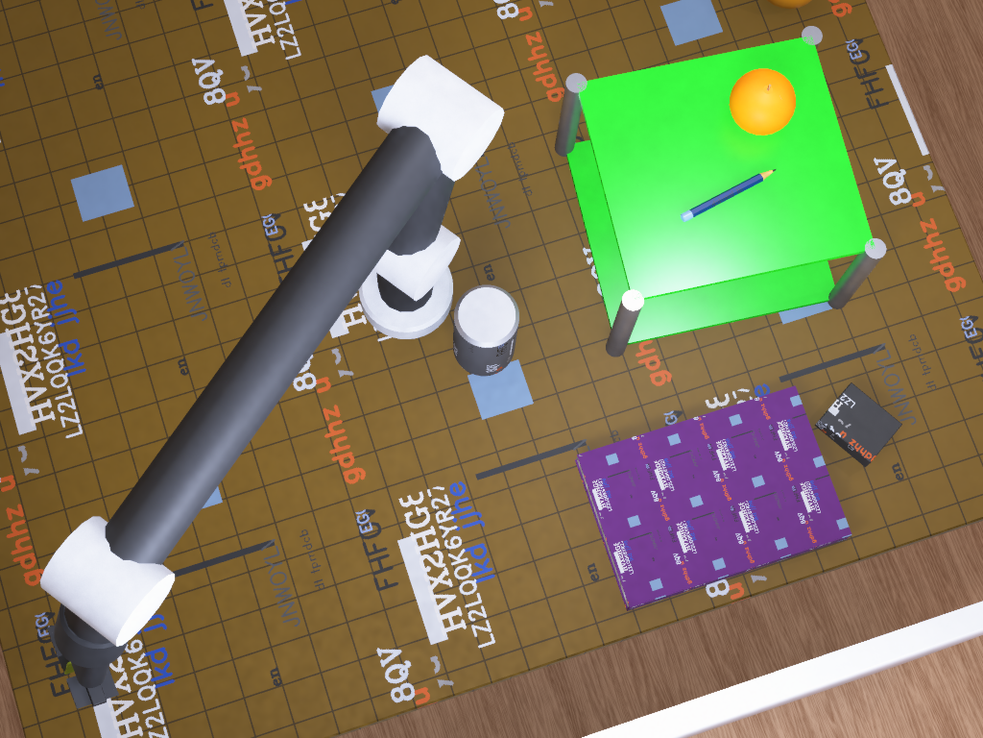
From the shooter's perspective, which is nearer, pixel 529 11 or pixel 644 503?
pixel 644 503

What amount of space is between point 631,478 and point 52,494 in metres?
0.602

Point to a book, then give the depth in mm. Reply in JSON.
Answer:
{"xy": [711, 498], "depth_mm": 1826}

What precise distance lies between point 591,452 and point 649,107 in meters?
0.359

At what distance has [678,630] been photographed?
2.689 metres

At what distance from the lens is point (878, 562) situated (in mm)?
2726

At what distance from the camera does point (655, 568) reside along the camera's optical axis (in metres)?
1.806

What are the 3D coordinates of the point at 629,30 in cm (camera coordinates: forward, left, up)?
(198.8, -15.5, 38.2)

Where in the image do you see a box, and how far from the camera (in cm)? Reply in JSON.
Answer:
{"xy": [858, 425], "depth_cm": 185.3}

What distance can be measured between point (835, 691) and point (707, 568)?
960 mm

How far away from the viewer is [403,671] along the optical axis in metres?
1.799

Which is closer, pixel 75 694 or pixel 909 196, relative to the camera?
pixel 75 694

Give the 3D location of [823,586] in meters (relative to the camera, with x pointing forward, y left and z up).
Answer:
(2.714, -0.511, -0.335)

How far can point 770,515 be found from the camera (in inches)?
71.79

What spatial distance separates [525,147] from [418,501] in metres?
0.413

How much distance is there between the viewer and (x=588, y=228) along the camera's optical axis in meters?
1.919

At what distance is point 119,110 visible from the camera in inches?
76.55

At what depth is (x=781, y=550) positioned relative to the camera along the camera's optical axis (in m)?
1.814
